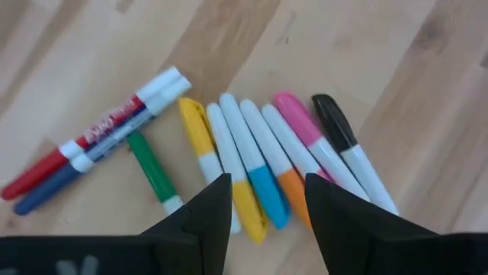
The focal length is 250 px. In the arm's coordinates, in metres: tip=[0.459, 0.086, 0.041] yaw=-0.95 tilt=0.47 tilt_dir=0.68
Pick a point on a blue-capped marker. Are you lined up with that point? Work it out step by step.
Blue-capped marker: pixel (273, 202)
Spot straight below the gripper: (264, 177)
Gap right in the image ≈ 0.005 m
Gap up in the image ≈ -0.015 m
Image right, in the arm's axes = (cos(yaw), sin(yaw)) = (cos(-0.95), sin(-0.95)) = (0.582, -0.813)
Image up, in the arm's axes = (-sin(yaw), cos(yaw)) = (0.813, 0.582)
Move = gap right × image right + gap up × image up = 0.005 × (0.582, -0.813) + (-0.015) × (0.813, 0.582) = (-0.009, -0.013) m
New position = tip + move = (0.459, 0.086) + (-0.009, -0.013) = (0.450, 0.073) m
Distance to move = √((-0.009)² + (-0.013)²) = 0.016 m
Lined up (within 0.02 m)? 0.016 < 0.02, so yes
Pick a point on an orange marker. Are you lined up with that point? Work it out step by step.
Orange marker: pixel (290, 180)
Spot straight below the gripper: (264, 177)
Gap right in the image ≈ 0.015 m
Gap up in the image ≈ -0.002 m
Image right, in the arm's axes = (cos(yaw), sin(yaw)) = (cos(-0.95), sin(-0.95)) = (0.582, -0.813)
Image up, in the arm's axes = (-sin(yaw), cos(yaw)) = (0.813, 0.582)
Move = gap right × image right + gap up × image up = 0.015 × (0.582, -0.813) + (-0.002) × (0.813, 0.582) = (0.007, -0.013) m
New position = tip + move = (0.459, 0.086) + (0.007, -0.013) = (0.466, 0.073) m
Distance to move = √(0.007² + (-0.013)²) = 0.015 m
Lined up (within 0.02 m)? 0.015 < 0.02, so yes
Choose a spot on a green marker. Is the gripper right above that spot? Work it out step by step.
Green marker: pixel (156, 176)
Spot straight below the gripper: (264, 177)
Gap right in the image ≈ -0.067 m
Gap up in the image ≈ 0.000 m
Image right, in the arm's axes = (cos(yaw), sin(yaw)) = (cos(-0.95), sin(-0.95)) = (0.582, -0.813)
Image up, in the arm's axes = (-sin(yaw), cos(yaw)) = (0.813, 0.582)
Move = gap right × image right + gap up × image up = -0.067 × (0.582, -0.813) + 0.000 × (0.813, 0.582) = (-0.039, 0.054) m
New position = tip + move = (0.459, 0.086) + (-0.039, 0.054) = (0.420, 0.140) m
Distance to move = √((-0.039)² + 0.054²) = 0.067 m
Lined up (within 0.02 m)? 0.067 ≥ 0.02, so no
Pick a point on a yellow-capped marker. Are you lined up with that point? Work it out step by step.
Yellow-capped marker: pixel (192, 110)
Spot straight below the gripper: (264, 177)
Gap right in the image ≈ -0.045 m
Gap up in the image ≈ 0.041 m
Image right, in the arm's axes = (cos(yaw), sin(yaw)) = (cos(-0.95), sin(-0.95)) = (0.582, -0.813)
Image up, in the arm's axes = (-sin(yaw), cos(yaw)) = (0.813, 0.582)
Move = gap right × image right + gap up × image up = -0.045 × (0.582, -0.813) + 0.041 × (0.813, 0.582) = (0.007, 0.060) m
New position = tip + move = (0.459, 0.086) + (0.007, 0.060) = (0.466, 0.146) m
Distance to move = √(0.007² + 0.060²) = 0.060 m
Lined up (within 0.02 m)? 0.060 ≥ 0.02, so no
